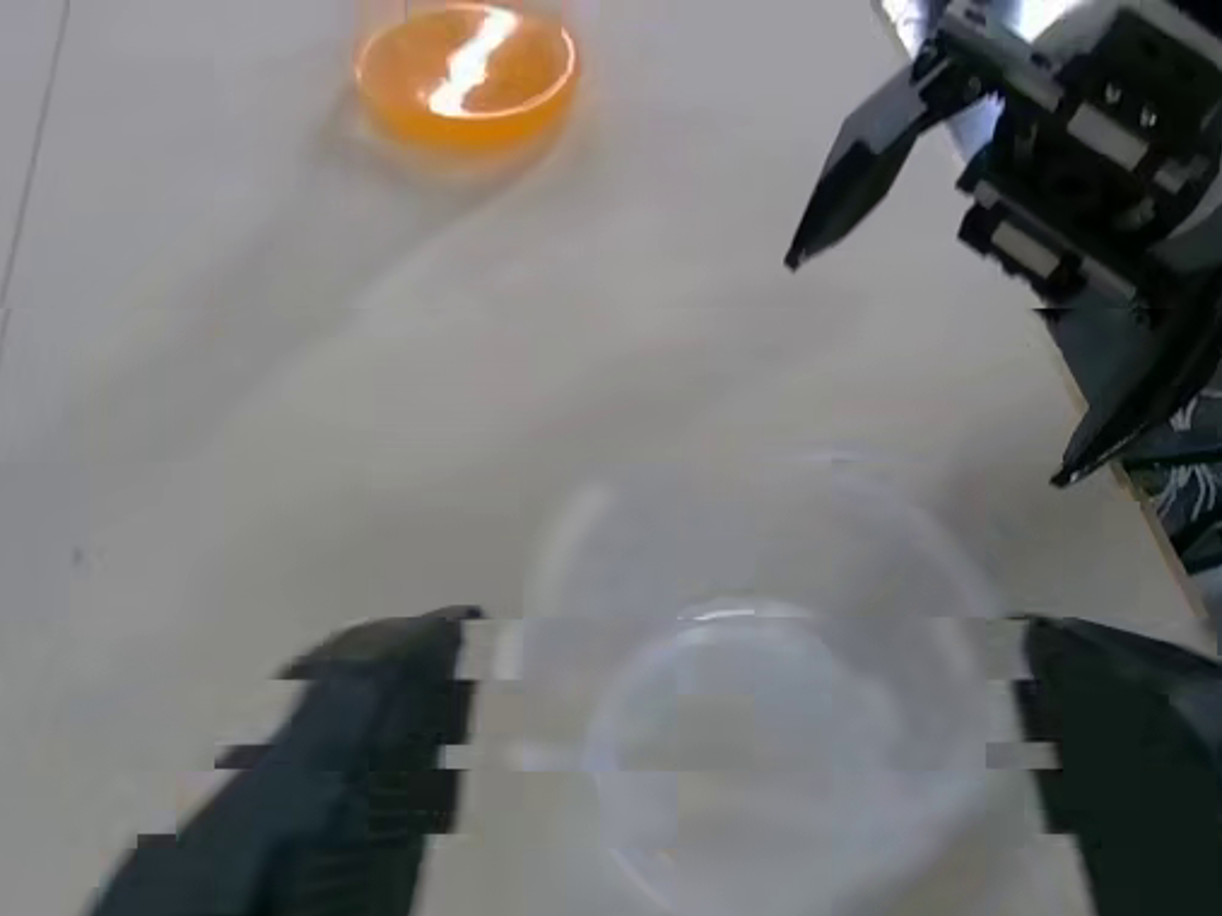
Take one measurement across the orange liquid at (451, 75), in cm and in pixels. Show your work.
True span: about 9.6 cm
Edges: (355, 75), (577, 75)
Apparent span = 577 - 355 = 222 px
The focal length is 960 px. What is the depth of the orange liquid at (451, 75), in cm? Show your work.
Distance from the camera = focal length * true span / apparent span = 960 * 9.6 / 222 = 41.5 cm
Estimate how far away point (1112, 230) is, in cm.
25.4
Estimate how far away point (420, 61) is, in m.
0.422
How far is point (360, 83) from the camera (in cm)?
40.5
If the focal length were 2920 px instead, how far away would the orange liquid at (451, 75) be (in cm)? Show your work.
Distance from the camera = focal length * true span / apparent span = 2920 * 9.6 / 222 = 126.3 cm
